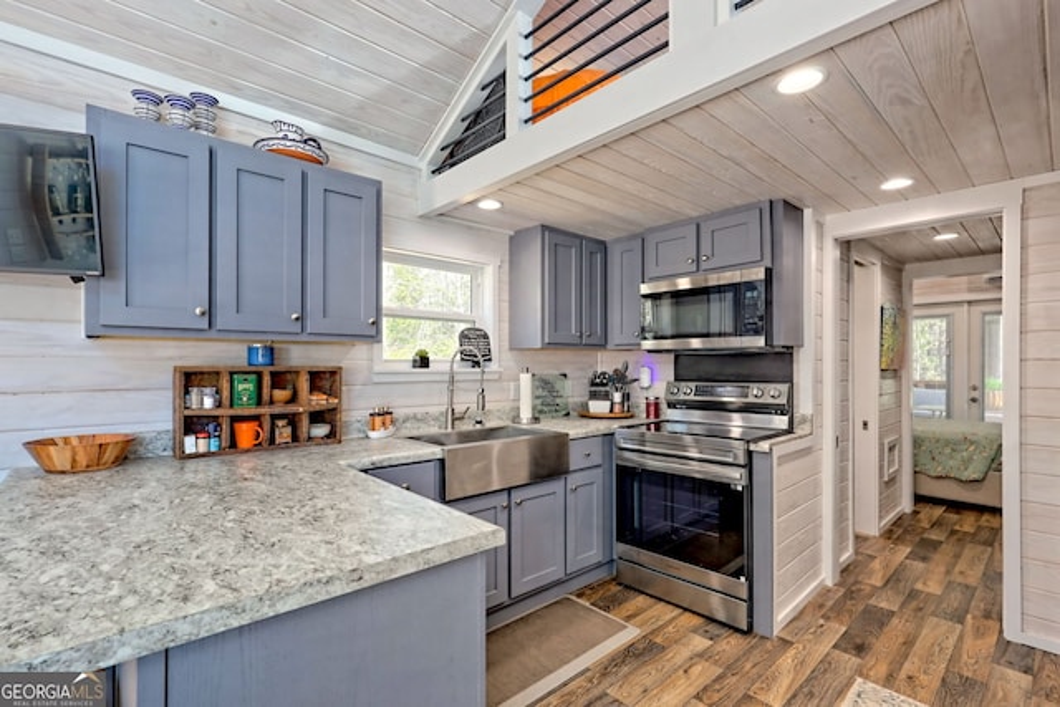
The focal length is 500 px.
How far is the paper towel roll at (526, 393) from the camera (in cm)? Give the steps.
Edges: (526, 369), (525, 424)
Actual span ≈ 34.3 cm
Span in the image = √((526 - 525)² + (424 - 369)²) = 55 px
Distance from the camera = focal length · actual span / span in the image = 500 · 34.3 / 55 = 311.8 cm
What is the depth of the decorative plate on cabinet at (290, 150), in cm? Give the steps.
Edges: (255, 141), (328, 159)
Actual span ≈ 32.7 cm
Span in the image = √((328 - 255)² + (159 - 141)²) = 75 px
Distance from the camera = focal length · actual span / span in the image = 500 · 32.7 / 75 = 218.0 cm
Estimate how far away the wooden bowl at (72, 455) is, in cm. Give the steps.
Edges: (23, 447), (134, 440)
Actual span ≈ 38.7 cm
Span in the image = √((134 - 23)² + (447 - 440)²) = 111 px
Distance from the camera = focal length · actual span / span in the image = 500 · 38.7 / 111 = 174.3 cm
